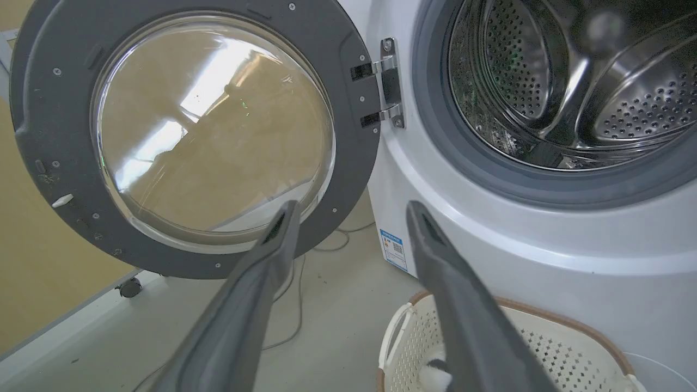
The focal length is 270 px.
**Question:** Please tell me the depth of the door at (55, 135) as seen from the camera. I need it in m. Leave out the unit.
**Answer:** 0.287

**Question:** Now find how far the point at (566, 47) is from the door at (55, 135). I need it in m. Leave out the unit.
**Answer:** 0.853

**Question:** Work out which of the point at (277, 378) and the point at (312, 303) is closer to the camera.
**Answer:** point at (277, 378)

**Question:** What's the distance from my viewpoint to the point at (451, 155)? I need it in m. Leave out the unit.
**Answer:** 0.421

